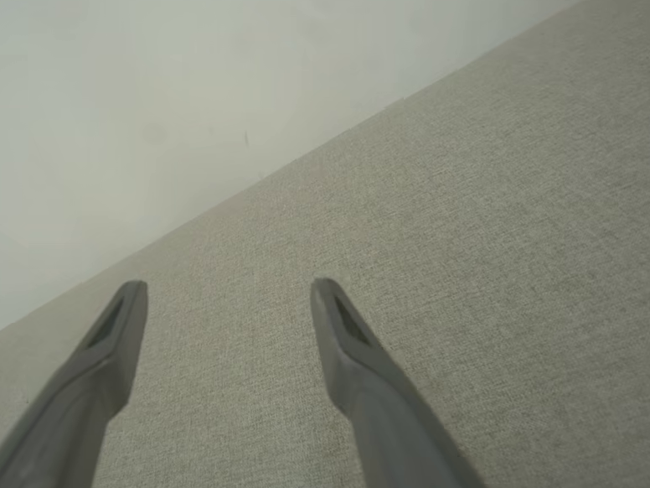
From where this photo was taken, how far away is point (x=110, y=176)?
22.7 inches.
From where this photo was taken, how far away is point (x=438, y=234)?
9.5 inches.
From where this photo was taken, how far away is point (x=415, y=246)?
9.6 inches.
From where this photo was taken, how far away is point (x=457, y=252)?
8.9 inches.
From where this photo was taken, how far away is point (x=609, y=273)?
7.3 inches.
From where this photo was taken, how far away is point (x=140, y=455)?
8.4 inches.
